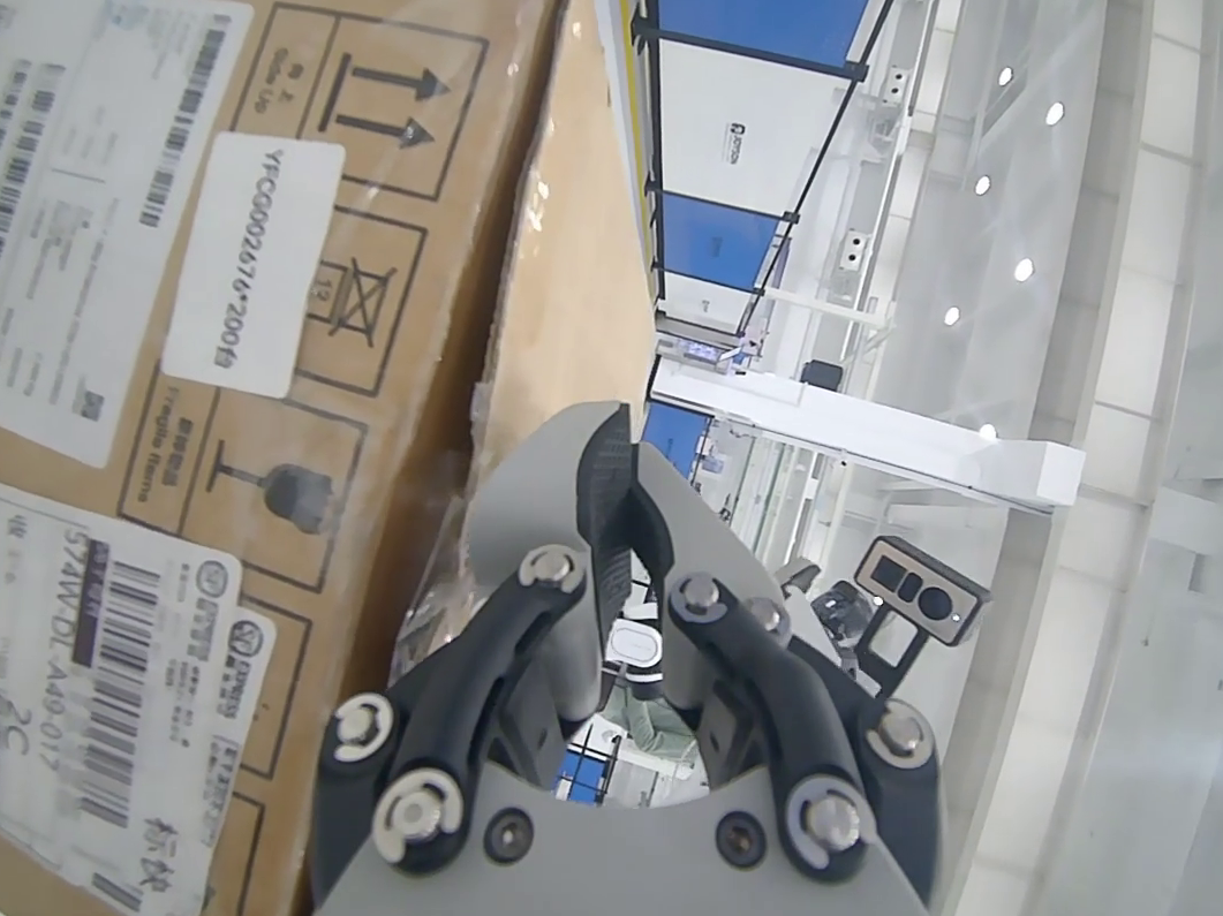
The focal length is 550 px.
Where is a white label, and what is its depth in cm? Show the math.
Pixel: (266, 197)
Edges: (221, 385), (281, 138)
Apparent span = √((281 - 221)² + (385 - 138)²) = 254 px
True span ≈ 4.8 cm
Depth = focal length · true span / apparent span = 550 · 4.8 / 254 = 10.4 cm
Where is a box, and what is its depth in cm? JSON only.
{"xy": [476, 295], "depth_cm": 10.4}
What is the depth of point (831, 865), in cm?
5.4
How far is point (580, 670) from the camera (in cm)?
9.1
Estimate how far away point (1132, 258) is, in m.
3.740
